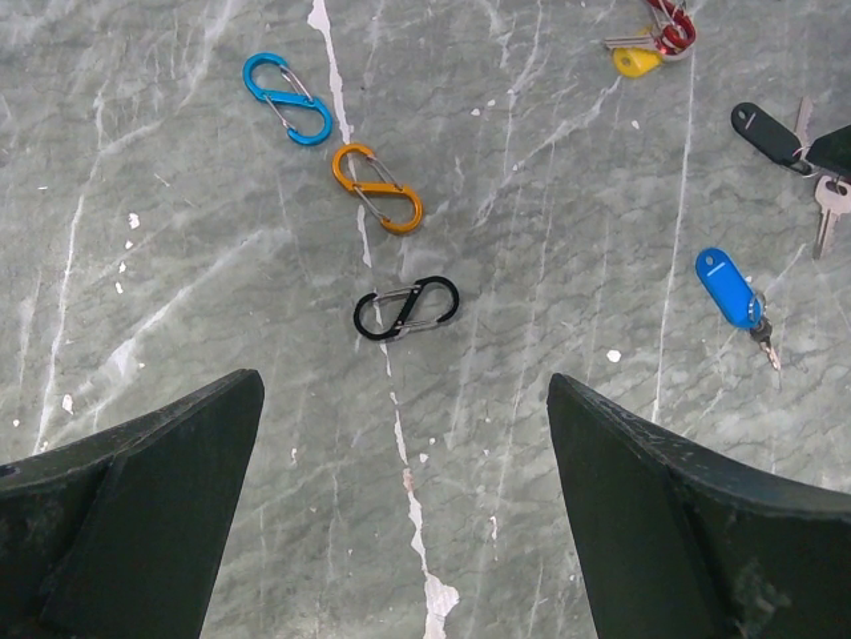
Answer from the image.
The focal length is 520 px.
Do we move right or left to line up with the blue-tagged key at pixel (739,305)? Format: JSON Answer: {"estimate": "right"}
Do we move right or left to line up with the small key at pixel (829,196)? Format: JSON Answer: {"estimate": "right"}
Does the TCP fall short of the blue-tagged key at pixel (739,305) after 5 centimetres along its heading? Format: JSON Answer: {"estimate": true}
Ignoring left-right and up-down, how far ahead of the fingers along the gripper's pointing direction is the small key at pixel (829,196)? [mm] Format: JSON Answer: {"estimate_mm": 179}
